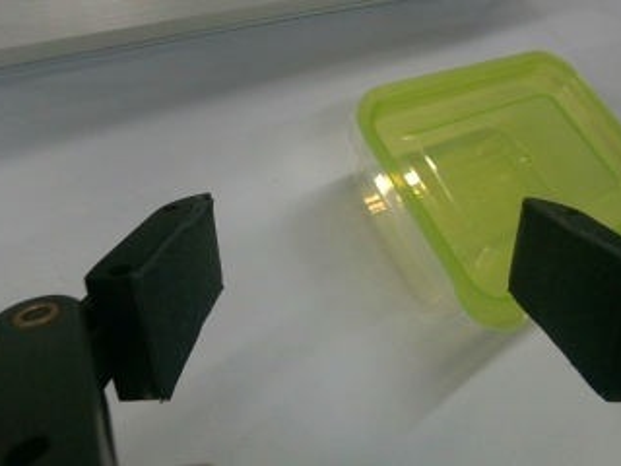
[request] Estimate the camera's range to the spot at (129, 144).
[reply] 19.6 cm
[request] Please report the distance between the lens and the spot at (249, 350).
[reply] 16.9 cm
[request] depth of the spot at (387, 430)
[reply] 16.8 cm
